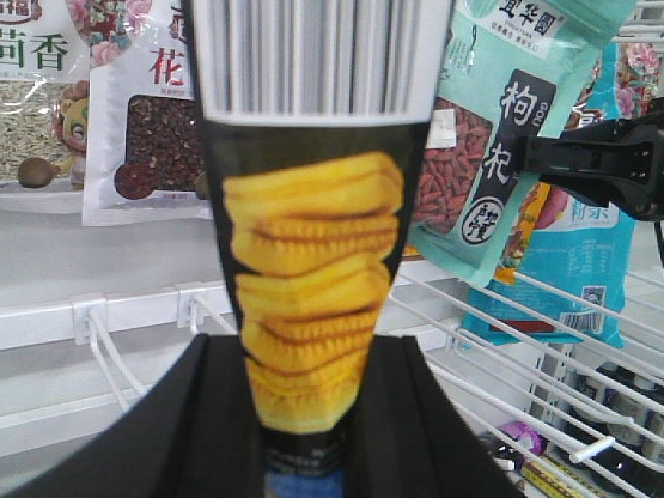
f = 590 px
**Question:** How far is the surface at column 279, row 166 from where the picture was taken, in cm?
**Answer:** 7.1 centimetres

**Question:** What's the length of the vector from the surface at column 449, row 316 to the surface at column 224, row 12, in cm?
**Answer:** 75.2 centimetres

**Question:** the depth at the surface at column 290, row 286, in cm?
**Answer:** 7.8 centimetres

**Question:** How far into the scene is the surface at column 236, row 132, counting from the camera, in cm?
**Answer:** 7.0 centimetres

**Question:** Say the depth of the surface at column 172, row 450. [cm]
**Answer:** 7.4 centimetres

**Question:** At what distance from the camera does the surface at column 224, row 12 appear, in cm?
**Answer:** 6.7 centimetres

